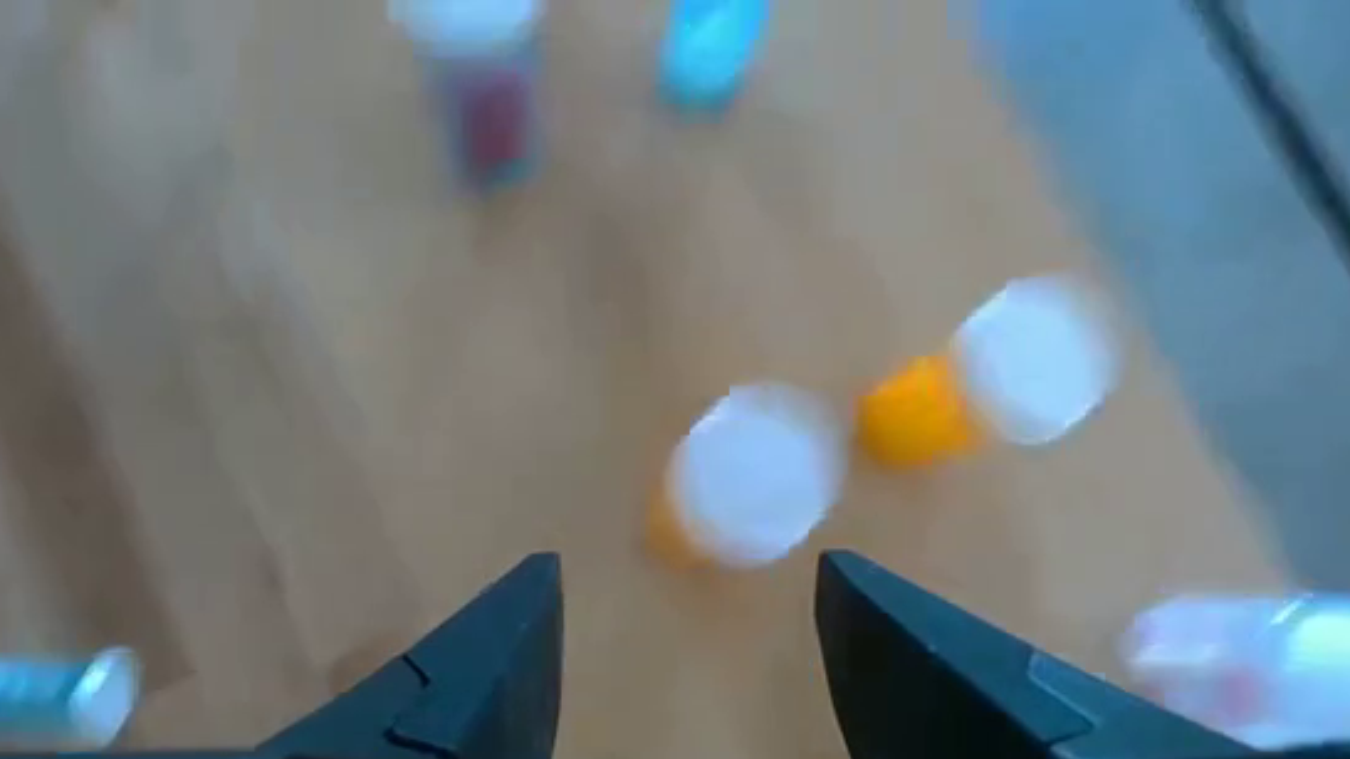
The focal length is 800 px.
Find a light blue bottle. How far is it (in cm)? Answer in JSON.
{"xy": [728, 45], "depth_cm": 18.8}
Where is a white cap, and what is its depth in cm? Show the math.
Pixel: (1032, 344)
Edge pixels: (975, 407), (1092, 315)
Size in pixels = √((1092 - 975)² + (407 - 315)²) = 149 px
Actual size ≈ 2.7 cm
Distance from the camera = focal length × actual size / size in pixels = 800 × 2.7 / 149 = 14.5 cm
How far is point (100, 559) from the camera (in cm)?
31.3
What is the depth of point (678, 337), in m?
0.197
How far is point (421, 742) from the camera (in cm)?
5.8
